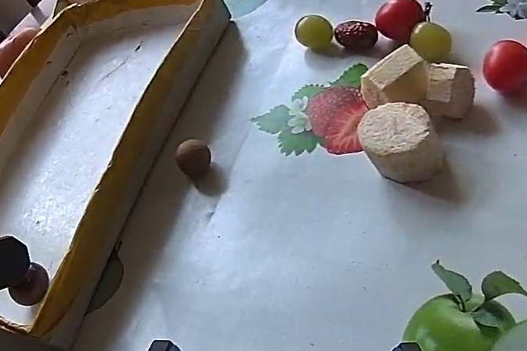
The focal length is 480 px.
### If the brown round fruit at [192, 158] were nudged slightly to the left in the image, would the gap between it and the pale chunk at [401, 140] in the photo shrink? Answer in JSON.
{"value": "no"}

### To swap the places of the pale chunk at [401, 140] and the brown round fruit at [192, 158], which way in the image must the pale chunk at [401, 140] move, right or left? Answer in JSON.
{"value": "left"}

